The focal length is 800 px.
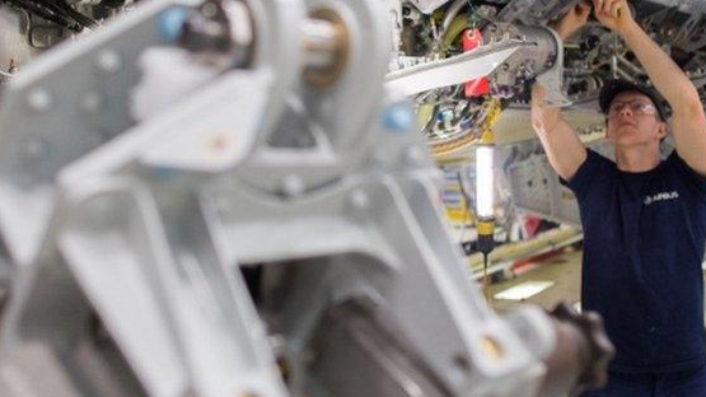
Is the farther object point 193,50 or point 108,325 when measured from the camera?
point 193,50

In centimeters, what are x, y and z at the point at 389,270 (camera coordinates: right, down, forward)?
(5, 9, 106)

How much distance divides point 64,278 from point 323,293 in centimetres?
36

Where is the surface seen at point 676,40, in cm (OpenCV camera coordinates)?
(196, -96, 477)

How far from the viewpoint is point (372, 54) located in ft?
3.17

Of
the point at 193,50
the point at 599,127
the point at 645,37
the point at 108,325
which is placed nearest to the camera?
the point at 108,325

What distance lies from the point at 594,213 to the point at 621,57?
61.2 inches

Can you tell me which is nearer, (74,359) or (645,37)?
(74,359)

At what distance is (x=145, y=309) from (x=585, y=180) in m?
2.51

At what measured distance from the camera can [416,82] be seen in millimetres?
2476

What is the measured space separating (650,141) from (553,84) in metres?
0.42

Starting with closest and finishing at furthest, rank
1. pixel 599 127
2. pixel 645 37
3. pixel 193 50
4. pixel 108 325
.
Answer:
pixel 108 325 → pixel 193 50 → pixel 645 37 → pixel 599 127

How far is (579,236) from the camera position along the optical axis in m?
8.44

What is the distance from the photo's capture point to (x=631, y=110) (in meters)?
2.95

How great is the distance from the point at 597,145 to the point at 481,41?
9.14 feet

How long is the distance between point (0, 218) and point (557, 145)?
98.2 inches

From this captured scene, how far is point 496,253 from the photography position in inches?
280

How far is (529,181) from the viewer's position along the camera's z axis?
565 cm

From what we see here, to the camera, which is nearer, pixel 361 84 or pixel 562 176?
pixel 361 84

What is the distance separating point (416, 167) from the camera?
1.08m

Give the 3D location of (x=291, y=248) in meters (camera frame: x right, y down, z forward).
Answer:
(-0.07, 0.06, 0.98)

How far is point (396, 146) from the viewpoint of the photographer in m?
1.06

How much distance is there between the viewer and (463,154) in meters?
5.00
